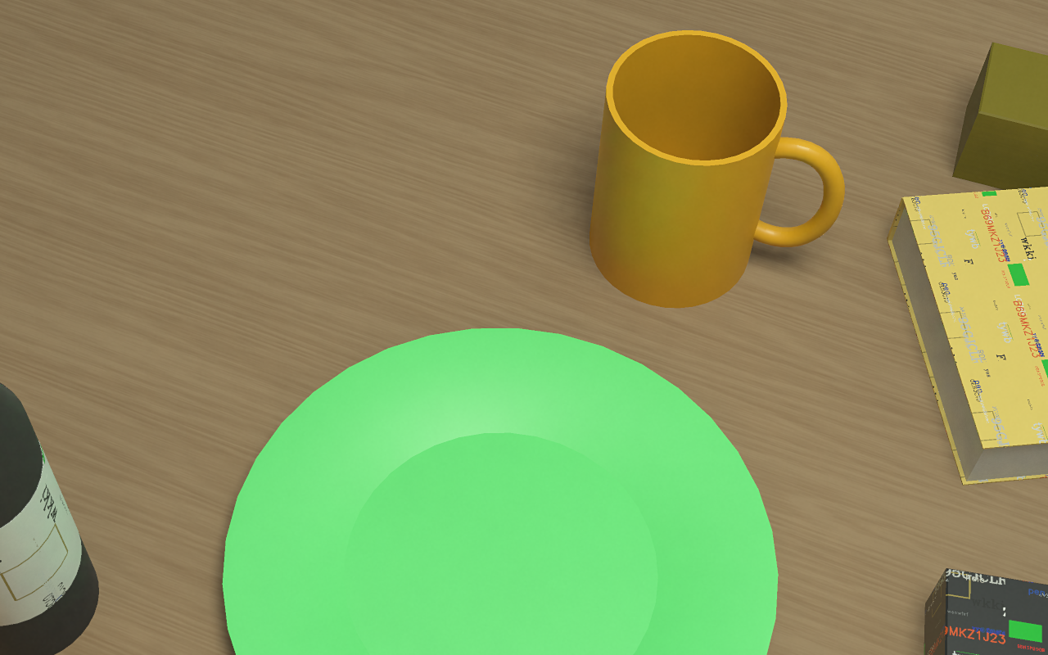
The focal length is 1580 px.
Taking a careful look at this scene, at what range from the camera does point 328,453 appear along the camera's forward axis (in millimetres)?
728

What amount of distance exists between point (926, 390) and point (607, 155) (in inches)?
7.70

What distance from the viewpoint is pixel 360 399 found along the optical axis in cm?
74.2

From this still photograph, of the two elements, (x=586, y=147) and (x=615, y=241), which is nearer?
(x=615, y=241)

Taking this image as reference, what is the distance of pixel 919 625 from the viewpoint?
0.703 meters

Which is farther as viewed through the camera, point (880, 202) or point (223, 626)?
point (880, 202)

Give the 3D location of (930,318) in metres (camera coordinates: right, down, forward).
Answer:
(0.199, -0.004, 0.774)

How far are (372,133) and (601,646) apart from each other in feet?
1.034

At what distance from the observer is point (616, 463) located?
73.7cm

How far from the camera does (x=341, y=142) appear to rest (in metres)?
0.848

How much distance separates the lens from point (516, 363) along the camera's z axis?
29.81 inches

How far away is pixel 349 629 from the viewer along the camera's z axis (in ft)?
2.254

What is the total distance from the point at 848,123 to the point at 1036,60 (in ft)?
0.337

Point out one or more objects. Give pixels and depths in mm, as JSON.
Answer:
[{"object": "mug", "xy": [687, 205], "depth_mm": 727}]

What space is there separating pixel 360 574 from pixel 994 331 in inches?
12.54

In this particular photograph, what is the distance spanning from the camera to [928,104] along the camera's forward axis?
34.57 inches

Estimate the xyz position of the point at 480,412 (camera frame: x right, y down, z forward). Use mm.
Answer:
(-21, 40, 748)

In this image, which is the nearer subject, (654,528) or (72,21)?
(654,528)
